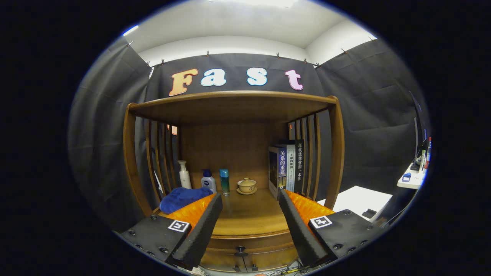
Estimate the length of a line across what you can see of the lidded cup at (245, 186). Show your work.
Physical span ≈ 8.5 cm
Edges: (236, 186), (256, 186)
Span in pixels = 256 - 236 = 20 px
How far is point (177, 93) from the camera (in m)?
0.863
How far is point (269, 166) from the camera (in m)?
0.570
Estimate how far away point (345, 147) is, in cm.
89.5
